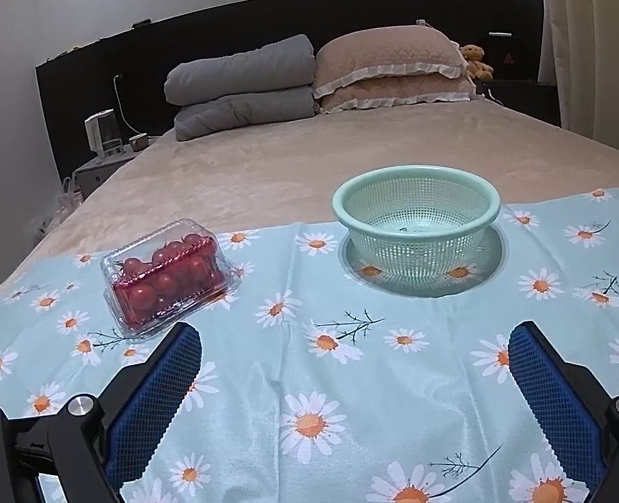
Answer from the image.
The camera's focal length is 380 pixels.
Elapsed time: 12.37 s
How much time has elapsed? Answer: 12.37 s
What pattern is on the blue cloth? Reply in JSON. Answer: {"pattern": "white daisies with orange centres"}
need distance the daisy cloth at (316,410) to the bed at (242,166)
(Unit: cm) No need to be exact. Answer: About 74 cm.
how much farther is pixel (468,167) compared to pixel (585,216)
(Unit: cm) No need to be exact. Answer: About 25 cm.
When you look at this photo, can you tell me which of the two, the daisy cloth at (316,410) or pixel (46,267), is positioned farther away from the camera that took it? Answer: Pixel (46,267).
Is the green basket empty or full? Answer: The green basket looks empty.
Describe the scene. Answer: A bedroom is seen from a gripper whose two dark jaws show at the lower edges. On the bed, a light blue floral cloth holds a clear container of small red fruit and a mint green basket. Grey folded bedding and pinkish pillows are at the far end of the bed.
At what distance from the camera does the bed at (242,166) appear (cm)? No need to be exact. Answer: About 93 cm.
